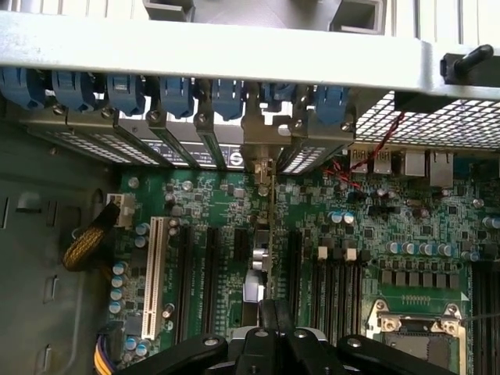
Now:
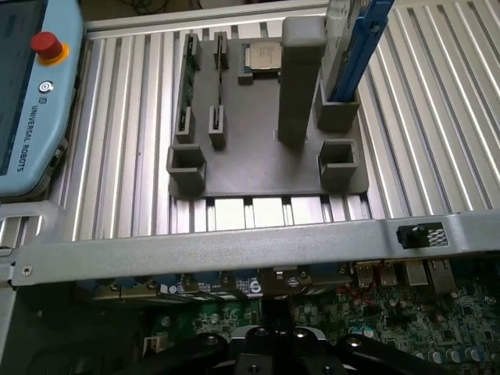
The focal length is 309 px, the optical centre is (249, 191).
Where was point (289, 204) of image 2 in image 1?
hidden
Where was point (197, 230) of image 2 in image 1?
hidden
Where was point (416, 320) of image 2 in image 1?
[398, 213]
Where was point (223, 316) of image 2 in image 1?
[197, 184]
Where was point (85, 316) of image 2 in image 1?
[27, 146]
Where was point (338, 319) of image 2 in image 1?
[320, 202]
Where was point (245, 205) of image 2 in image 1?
hidden
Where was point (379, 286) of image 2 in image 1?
[370, 174]
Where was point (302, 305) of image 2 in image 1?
[284, 184]
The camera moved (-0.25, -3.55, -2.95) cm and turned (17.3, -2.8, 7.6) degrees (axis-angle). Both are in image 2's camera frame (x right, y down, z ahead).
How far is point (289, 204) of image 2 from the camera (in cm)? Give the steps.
Match in image 1: hidden, so can't triangulate
Depth ≈ 32.1 cm
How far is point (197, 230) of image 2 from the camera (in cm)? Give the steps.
Match in image 1: hidden, so can't triangulate
Depth ≈ 31.2 cm
